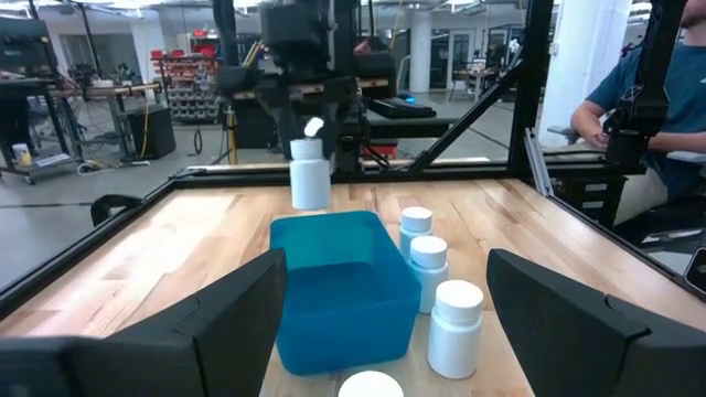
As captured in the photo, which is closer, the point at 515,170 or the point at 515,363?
the point at 515,363

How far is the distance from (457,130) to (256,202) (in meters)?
0.45

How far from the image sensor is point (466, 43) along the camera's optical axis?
165.47 inches

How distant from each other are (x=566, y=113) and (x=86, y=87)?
4674 millimetres

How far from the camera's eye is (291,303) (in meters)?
0.41

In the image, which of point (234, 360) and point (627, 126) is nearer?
point (234, 360)

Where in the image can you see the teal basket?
[335,280]

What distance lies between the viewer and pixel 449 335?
278 mm

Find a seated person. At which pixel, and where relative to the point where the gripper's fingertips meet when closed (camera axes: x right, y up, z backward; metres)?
[605, 102], offset (1.166, 0.493, -1.561)

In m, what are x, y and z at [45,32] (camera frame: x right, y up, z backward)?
(-3.000, 1.642, -3.420)

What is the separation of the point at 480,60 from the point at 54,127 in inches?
183.64

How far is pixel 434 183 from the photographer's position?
763 millimetres

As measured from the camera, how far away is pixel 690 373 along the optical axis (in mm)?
49

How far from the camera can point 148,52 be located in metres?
4.36

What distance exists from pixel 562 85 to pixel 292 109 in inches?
149.72

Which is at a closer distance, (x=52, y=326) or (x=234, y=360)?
(x=234, y=360)

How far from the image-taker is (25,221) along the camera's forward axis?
258.9 cm

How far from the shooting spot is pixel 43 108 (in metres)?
3.61

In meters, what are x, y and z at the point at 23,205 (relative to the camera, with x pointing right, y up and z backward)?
(-2.677, -0.027, -2.846)
